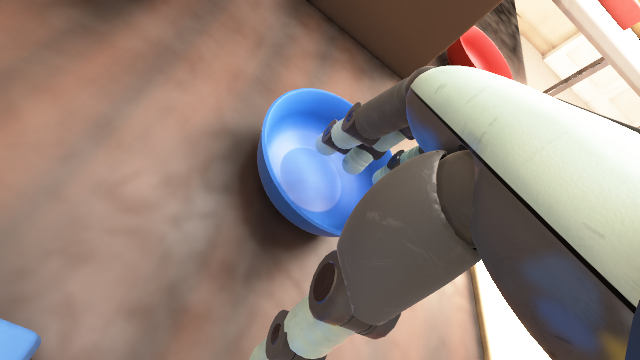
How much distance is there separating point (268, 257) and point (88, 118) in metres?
0.120

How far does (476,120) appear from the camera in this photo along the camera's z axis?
7.7 cm

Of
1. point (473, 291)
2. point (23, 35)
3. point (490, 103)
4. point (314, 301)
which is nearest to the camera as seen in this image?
point (490, 103)

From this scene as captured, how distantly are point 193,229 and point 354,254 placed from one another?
0.124 meters

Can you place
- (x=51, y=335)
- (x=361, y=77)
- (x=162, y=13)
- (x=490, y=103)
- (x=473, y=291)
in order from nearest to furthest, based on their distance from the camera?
1. (x=490, y=103)
2. (x=51, y=335)
3. (x=162, y=13)
4. (x=473, y=291)
5. (x=361, y=77)

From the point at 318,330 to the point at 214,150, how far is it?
140 mm

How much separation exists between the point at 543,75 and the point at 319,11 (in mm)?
3886

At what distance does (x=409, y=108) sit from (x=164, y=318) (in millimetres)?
142

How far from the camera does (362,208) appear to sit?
8.8cm

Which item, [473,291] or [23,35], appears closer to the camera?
[23,35]

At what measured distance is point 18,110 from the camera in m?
0.164

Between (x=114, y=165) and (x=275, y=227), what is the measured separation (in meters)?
0.092

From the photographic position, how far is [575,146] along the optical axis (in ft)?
0.188

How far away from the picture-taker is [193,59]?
0.232 meters

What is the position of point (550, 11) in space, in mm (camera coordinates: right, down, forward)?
(2264, -1655, 3429)

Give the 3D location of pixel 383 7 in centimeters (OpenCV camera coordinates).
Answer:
(5.7, -15.5, 31.4)

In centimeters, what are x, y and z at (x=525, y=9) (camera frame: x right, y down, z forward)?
(204.5, -169.7, 347.5)

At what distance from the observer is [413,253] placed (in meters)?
0.077

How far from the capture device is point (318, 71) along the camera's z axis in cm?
29.8

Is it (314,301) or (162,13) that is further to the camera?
(162,13)

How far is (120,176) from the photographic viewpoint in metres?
0.177

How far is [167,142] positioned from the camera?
0.198m
